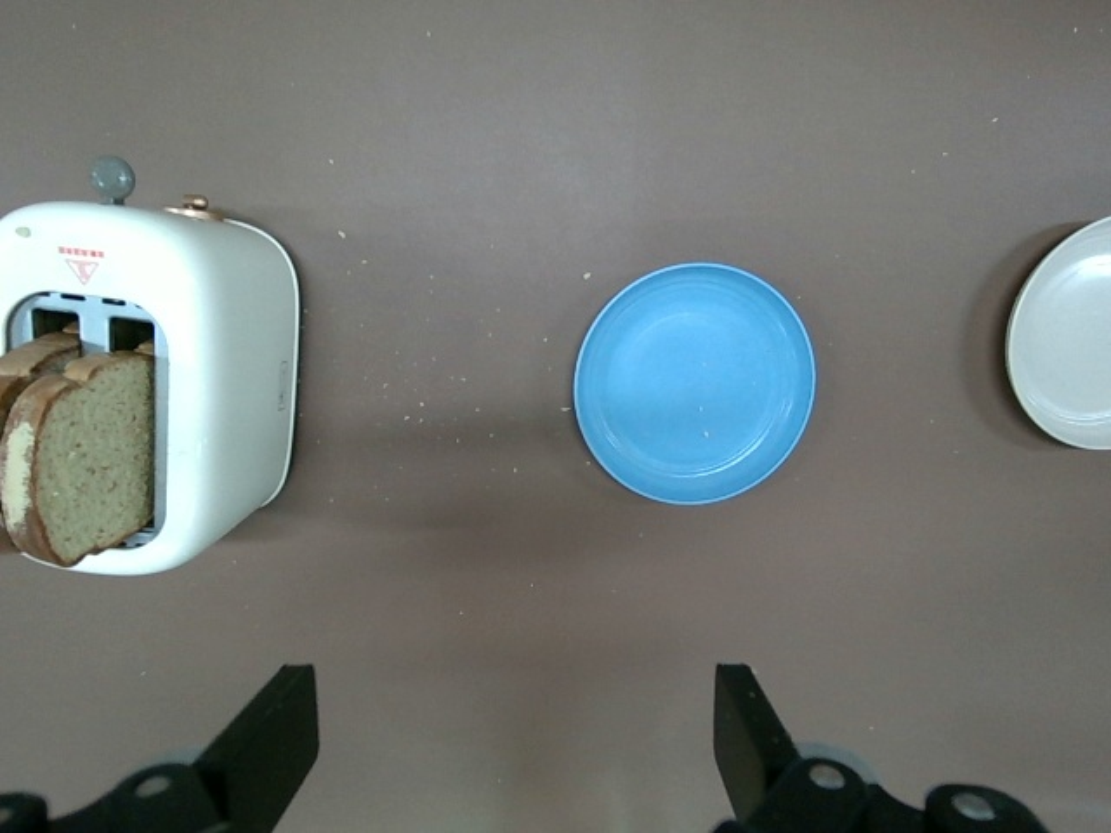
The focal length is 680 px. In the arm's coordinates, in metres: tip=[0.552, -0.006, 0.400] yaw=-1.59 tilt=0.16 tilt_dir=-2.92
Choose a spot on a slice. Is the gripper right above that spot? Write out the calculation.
Slice: pixel (78, 432)
Where the gripper would land: (530, 382)
Error right in the picture ≈ -0.232 m
Error up in the picture ≈ 0.018 m, after correcting for the viewing angle (in raw pixels, the point is below the landing spot)
Picture right, in the arm's axes = (cos(yaw), sin(yaw)) = (cos(-1.59), sin(-1.59)) = (-0.019, -1.000)
Picture up, in the arm's axes = (-sin(yaw), cos(yaw)) = (1.000, -0.019)
Move = error right × picture right + error up × picture up = -0.232 × (-0.019, -1.000) + 0.018 × (1.000, -0.019) = (0.022, 0.232) m
New position = tip + move = (0.552, -0.006) + (0.022, 0.232) = (0.574, 0.226) m
Length of the move = √(0.022² + 0.232²) = 0.233 m
Lined up (within 0.02 m)? 0.233 ≥ 0.02, so no
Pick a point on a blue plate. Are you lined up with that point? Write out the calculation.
Blue plate: pixel (696, 360)
Where the gripper would land: (530, 382)
Error right in the picture ≈ 0.138 m
Error up in the picture ≈ 0.016 m
Picture right, in the arm's axes = (cos(yaw), sin(yaw)) = (cos(-1.59), sin(-1.59)) = (-0.019, -1.000)
Picture up, in the arm's axes = (-sin(yaw), cos(yaw)) = (1.000, -0.019)
Move = error right × picture right + error up × picture up = 0.138 × (-0.019, -1.000) + 0.016 × (1.000, -0.019) = (0.013, -0.138) m
New position = tip + move = (0.552, -0.006) + (0.013, -0.138) = (0.565, -0.144) m
Length of the move = √(0.013² + (-0.138)²) = 0.139 m
Lined up (within 0.02 m)? 0.139 ≥ 0.02, so no
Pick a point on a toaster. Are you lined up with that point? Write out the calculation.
Toaster: pixel (186, 278)
Where the gripper would land: (530, 382)
Error right in the picture ≈ -0.192 m
Error up in the picture ≈ 0.093 m
Picture right, in the arm's axes = (cos(yaw), sin(yaw)) = (cos(-1.59), sin(-1.59)) = (-0.019, -1.000)
Picture up, in the arm's axes = (-sin(yaw), cos(yaw)) = (1.000, -0.019)
Move = error right × picture right + error up × picture up = -0.192 × (-0.019, -1.000) + 0.093 × (1.000, -0.019) = (0.097, 0.190) m
New position = tip + move = (0.552, -0.006) + (0.097, 0.190) = (0.649, 0.184) m
Length of the move = √(0.097² + 0.190²) = 0.213 m
Lined up (within 0.02 m)? 0.213 ≥ 0.02, so no
